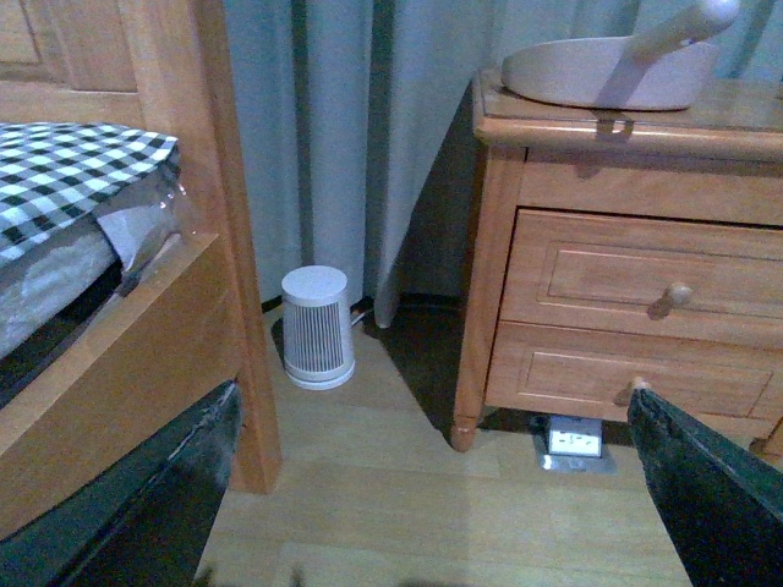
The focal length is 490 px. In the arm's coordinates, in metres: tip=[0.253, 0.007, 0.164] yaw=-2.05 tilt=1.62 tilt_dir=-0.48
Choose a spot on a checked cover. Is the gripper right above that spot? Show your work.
Checked cover: pixel (67, 171)
Where the gripper would land: below the image
Gap right in the image ≈ -0.225 m
Gap up in the image ≈ 0.246 m
Image right, in the arm's axes = (cos(yaw), sin(yaw)) = (cos(-2.05), sin(-2.05)) = (-0.461, -0.887)
Image up, in the arm's axes = (-sin(yaw), cos(yaw)) = (0.887, -0.461)
Move = gap right · image right + gap up · image up = -0.225 · (-0.461, -0.887) + 0.246 · (0.887, -0.461) = (0.322, 0.086) m
New position = tip + move = (0.253, 0.007) + (0.322, 0.086) = (0.575, 0.093) m
Length of the move = √(0.322² + 0.086²) = 0.333 m
Lined up (within 0.02 m)? 0.333 ≥ 0.02, so no
